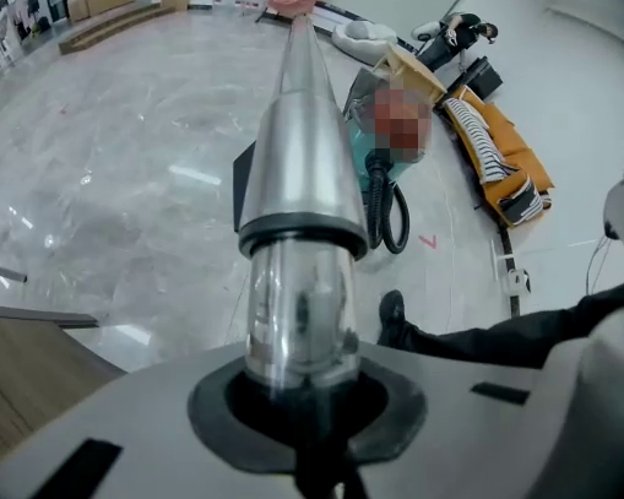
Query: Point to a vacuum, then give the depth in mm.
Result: (397, 123), 473 mm
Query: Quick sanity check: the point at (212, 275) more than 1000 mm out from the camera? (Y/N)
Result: N
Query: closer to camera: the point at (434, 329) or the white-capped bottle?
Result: not in view
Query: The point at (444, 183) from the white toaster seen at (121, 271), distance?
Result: not in this picture
